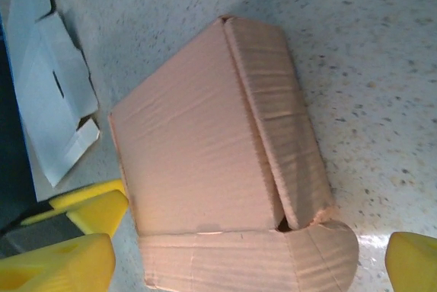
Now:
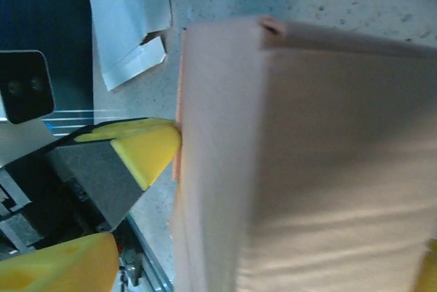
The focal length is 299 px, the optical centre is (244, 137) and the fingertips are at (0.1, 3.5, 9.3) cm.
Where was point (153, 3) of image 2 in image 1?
[80, 95]
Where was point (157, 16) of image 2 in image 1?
[86, 103]
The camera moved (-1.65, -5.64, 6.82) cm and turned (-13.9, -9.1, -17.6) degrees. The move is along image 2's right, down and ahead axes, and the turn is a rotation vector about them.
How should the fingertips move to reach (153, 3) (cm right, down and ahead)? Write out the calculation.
Match in image 1: (80, 95)
Lens distortion: small
Without the rotation = (80, 95) rotated by (13.9, 9.1, 17.6) degrees = (157, -19)
Shift in y = -19 - 3 = -22 px
Pixels from centre = -19 - 137 = -156 px
Depth = (focal length · move down - pixels from centre · move ahead) / shift = (299 · (-5.64) - (-156) · 6.82) / (-22) = (-1686.36 - (-1063.92)) / (-22) = -622.44 / (-22) = 28.3 cm
Right of the camera = (x - centre x) · depth / focal length = (153 - 244) · 28.3 / 299 = -8.6 cm
Down from the camera = (y - centre y) · depth / focal length = (3 - 137) · 28.3 / 299 = -12.7 cm
Offset = (right, down, depth) - fingertips = (-8.6, -12.7, 28.3) - (0.1, 3.5, 9.3) = (-8.7, -16.2, 19.0) cm
Is that point where the fingertips would close? no
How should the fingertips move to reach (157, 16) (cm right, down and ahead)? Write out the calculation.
Match in image 1: (86, 103)
Lens distortion: small
Without the rotation = (86, 103) rotated by (13.9, 9.1, 17.6) degrees = (161, -9)
Shift in y = -9 - 16 = -25 px
Pixels from centre = -9 - 137 = -146 px
Depth = (focal length · move down - pixels from centre · move ahead) / shift = (299 · (-5.64) - (-146) · 6.82) / (-25) = (-1686.36 - (-995.72)) / (-25) = -690.64 / (-25) = 27.6 cm
Right of the camera = (x - centre x) · depth / focal length = (157 - 244) · 27.6 / 299 = -8.0 cm
Down from the camera = (y - centre y) · depth / focal length = (16 - 137) · 27.6 / 299 = -11.2 cm
Offset = (right, down, depth) - fingertips = (-8.0, -11.2, 27.6) - (0.1, 3.5, 9.3) = (-8.1, -14.7, 18.3) cm
Is that point where the fingertips would close? no
